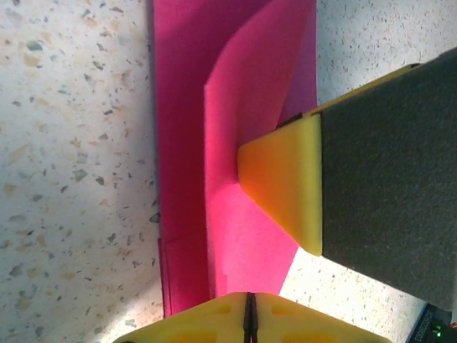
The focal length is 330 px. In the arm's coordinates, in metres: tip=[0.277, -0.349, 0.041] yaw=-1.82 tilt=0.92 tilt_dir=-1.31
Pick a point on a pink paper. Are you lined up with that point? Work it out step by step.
Pink paper: pixel (197, 18)
Spot straight below the gripper: (187, 283)
Offset right in the picture ≈ 0.005 m
Offset up in the picture ≈ 0.089 m
Picture right, in the arm's axes = (cos(yaw), sin(yaw)) = (cos(-1.82), sin(-1.82)) = (-0.247, -0.969)
Picture up, in the arm's axes = (-sin(yaw), cos(yaw)) = (0.969, -0.247)
Move = offset right × picture right + offset up × picture up = 0.005 × (-0.247, -0.969) + 0.089 × (0.969, -0.247) = (0.085, -0.027) m
Target = tip + move = (0.277, -0.349) + (0.085, -0.027) = (0.362, -0.376) m
Length of the move = √(0.085² + (-0.027)²) = 0.089 m
Lined up (within 0.02 m)? 0.089 ≥ 0.02, so no
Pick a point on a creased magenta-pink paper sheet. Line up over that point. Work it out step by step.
Creased magenta-pink paper sheet: pixel (240, 42)
Spot straight below the gripper: (187, 283)
Offset right in the picture ≈ 0.021 m
Offset up in the picture ≈ 0.085 m
Picture right, in the arm's axes = (cos(yaw), sin(yaw)) = (cos(-1.82), sin(-1.82)) = (-0.247, -0.969)
Picture up, in the arm's axes = (-sin(yaw), cos(yaw)) = (0.969, -0.247)
Move = offset right × picture right + offset up × picture up = 0.021 × (-0.247, -0.969) + 0.085 × (0.969, -0.247) = (0.077, -0.041) m
Target = tip + move = (0.277, -0.349) + (0.077, -0.041) = (0.354, -0.390) m
Length of the move = √(0.077² + (-0.041)²) = 0.087 m
Already lined up (within 0.02 m)? 0.087 ≥ 0.02, so no
